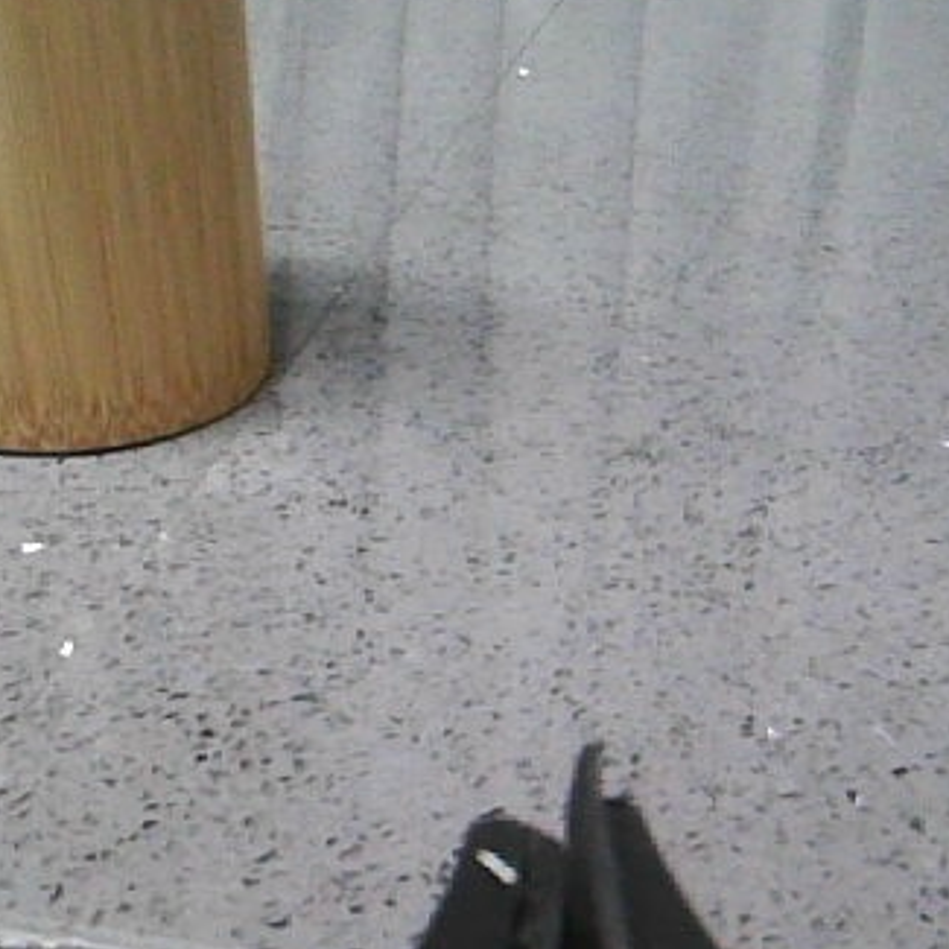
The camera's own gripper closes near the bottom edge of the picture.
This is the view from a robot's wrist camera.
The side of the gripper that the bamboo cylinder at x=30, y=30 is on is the left.
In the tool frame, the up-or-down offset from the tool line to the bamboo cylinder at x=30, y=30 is 0.06 m up.
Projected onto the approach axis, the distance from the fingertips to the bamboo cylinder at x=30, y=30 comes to 0.17 m.
